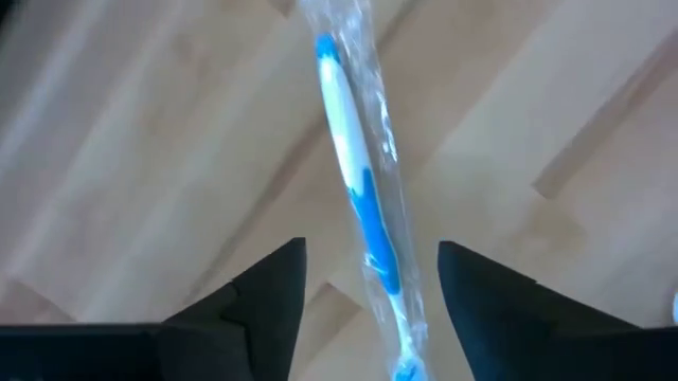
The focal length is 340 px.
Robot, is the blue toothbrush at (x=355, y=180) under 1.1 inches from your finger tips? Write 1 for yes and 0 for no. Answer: 0
